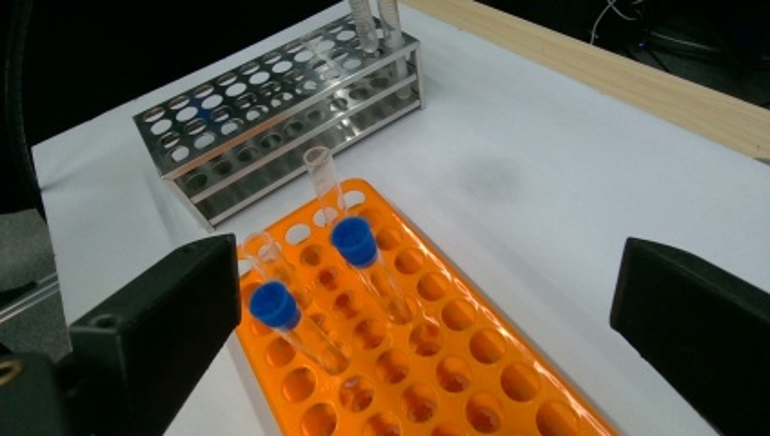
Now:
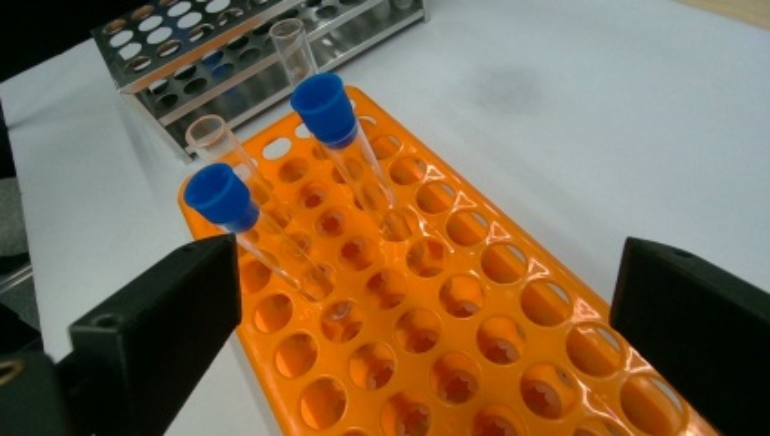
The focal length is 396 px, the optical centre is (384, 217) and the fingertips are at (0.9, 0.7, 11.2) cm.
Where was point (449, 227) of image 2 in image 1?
[444, 312]
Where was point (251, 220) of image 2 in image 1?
[293, 323]
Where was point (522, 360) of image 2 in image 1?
[501, 430]
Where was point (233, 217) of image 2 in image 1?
[283, 322]
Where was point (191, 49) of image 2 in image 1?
[224, 142]
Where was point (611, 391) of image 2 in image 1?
out of view
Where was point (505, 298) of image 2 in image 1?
[489, 377]
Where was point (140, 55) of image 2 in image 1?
[179, 144]
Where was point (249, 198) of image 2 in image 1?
[296, 307]
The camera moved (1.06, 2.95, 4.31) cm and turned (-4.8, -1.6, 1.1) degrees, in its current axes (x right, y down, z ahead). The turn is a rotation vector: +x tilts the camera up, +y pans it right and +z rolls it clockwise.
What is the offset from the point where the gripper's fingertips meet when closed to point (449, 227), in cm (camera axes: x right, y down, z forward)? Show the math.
Match in image 1: (444, 312)
Lens distortion: small
Corrected for the turn = (444, 312) rotated by (4.8, 1.6, -1.1) degrees = (456, 277)
Disparity in y = 277 - 227 = 50 px
Pixels from centre = 277 - 217 = 60 px
Depth = (focal length * move down - pixels from centre * move ahead) / disparity = (396 * 2.95 - 60 * 4.31) / 50 = (1168.2 - 258.6) / 50 = 909.6 / 50 = 18.2 cm
Right of the camera = (x - centre x) * depth / focal length = (449 - 384) * 18.2 / 396 = 3.0 cm
Down from the camera = (y - centre y) * depth / focal length = (227 - 217) * 18.2 / 396 = 0.5 cm
Offset = (right, down, depth) - fingertips = (3.0, 0.5, 18.2) - (0.9, 0.7, 11.2) = (2.1, -0.2, 7.0) cm
Between the fingers? no
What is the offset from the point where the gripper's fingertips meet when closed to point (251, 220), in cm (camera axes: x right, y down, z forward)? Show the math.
Match in image 1: (293, 323)
Lens distortion: small
Corrected for the turn = (293, 323) rotated by (4.8, 1.6, -1.1) degrees = (308, 289)
Disparity in y = 289 - 220 = 69 px
Pixels from centre = 289 - 217 = 72 px
Depth = (focal length * move down - pixels from centre * move ahead) / disparity = (396 * 2.95 - 72 * 4.31) / 69 = (1168.2 - 310.32) / 69 = 857.88 / 69 = 12.4 cm
Right of the camera = (x - centre x) * depth / focal length = (251 - 384) * 12.4 / 396 = -4.2 cm
Down from the camera = (y - centre y) * depth / focal length = (220 - 217) * 12.4 / 396 = 0.1 cm
Offset = (right, down, depth) - fingertips = (-4.2, 0.1, 12.4) - (0.9, 0.7, 11.2) = (-5.1, -0.6, 1.2) cm
Between the fingers? no
